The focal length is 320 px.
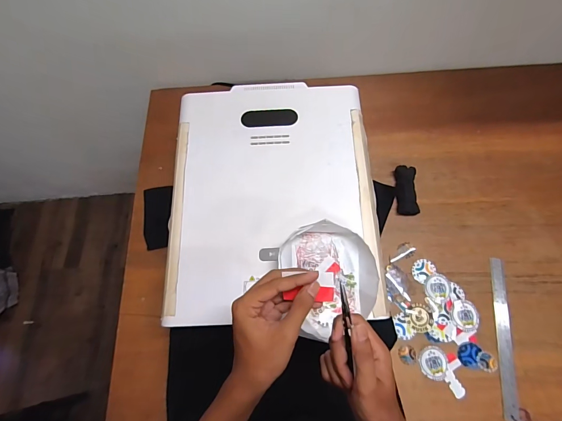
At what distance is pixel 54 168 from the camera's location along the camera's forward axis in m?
1.828

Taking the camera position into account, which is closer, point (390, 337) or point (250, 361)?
point (250, 361)

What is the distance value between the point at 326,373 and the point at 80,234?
170.6 cm

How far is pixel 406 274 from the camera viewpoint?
0.743m

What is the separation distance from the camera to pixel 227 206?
64.0 centimetres

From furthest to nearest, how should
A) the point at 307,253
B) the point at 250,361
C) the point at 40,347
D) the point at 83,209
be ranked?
the point at 83,209 → the point at 40,347 → the point at 307,253 → the point at 250,361

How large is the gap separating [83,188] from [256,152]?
5.136 feet

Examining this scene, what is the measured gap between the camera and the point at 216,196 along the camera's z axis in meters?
0.648

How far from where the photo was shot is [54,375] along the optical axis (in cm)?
141.0

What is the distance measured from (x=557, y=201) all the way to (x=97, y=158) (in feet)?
6.335

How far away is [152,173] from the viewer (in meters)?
0.863

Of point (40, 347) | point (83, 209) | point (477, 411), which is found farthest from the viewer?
point (83, 209)

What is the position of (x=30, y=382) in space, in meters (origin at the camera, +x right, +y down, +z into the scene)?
(-1.106, 0.760, 1.413)

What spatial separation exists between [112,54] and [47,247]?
1.033 metres

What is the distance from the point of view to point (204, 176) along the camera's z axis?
661 mm

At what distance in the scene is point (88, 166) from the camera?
5.750 feet

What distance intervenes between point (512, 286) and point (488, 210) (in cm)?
18.5

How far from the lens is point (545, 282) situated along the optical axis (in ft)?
2.352

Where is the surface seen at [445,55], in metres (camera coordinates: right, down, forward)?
(0.512, -0.484, 0.998)

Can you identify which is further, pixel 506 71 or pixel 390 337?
pixel 506 71

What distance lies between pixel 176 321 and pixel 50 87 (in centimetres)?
151.4

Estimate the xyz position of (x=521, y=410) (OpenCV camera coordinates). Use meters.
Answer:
(0.478, 0.398, 0.637)

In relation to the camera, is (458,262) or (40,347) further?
(40,347)
